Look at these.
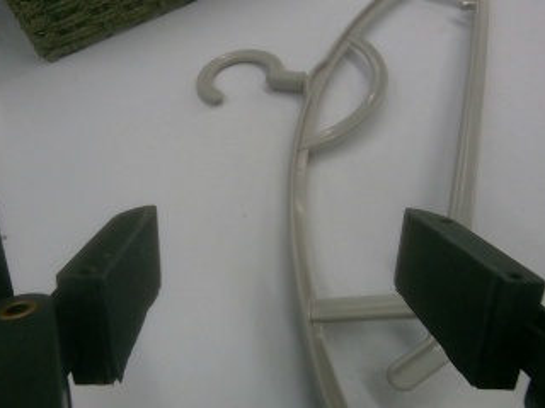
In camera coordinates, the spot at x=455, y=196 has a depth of 21 cm.
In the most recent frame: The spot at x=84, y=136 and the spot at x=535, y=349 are 27 cm apart.
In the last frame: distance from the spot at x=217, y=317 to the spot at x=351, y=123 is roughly 14 cm
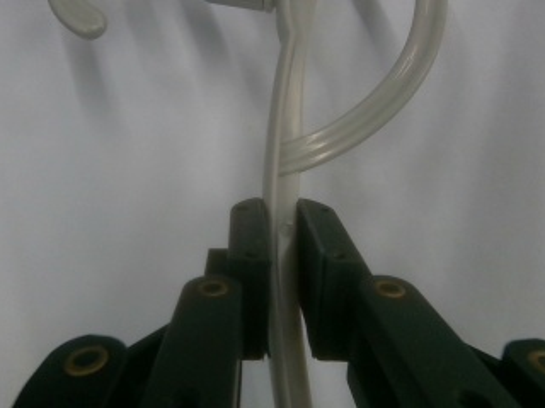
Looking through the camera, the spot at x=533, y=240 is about 13 cm away.
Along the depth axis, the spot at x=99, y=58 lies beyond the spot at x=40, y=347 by 2 cm.
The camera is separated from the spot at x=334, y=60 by 15 cm.
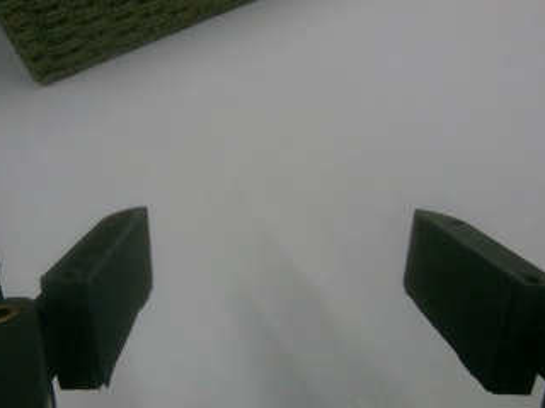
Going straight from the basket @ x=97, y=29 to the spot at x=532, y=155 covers 34 cm.
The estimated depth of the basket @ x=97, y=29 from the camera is 30 cm.
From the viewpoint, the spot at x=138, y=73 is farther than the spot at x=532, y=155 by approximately 7 cm.
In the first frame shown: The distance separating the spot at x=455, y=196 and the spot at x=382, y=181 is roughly 4 cm.
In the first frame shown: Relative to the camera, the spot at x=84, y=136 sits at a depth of 25 cm.
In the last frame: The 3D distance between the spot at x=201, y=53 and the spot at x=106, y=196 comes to 17 cm.
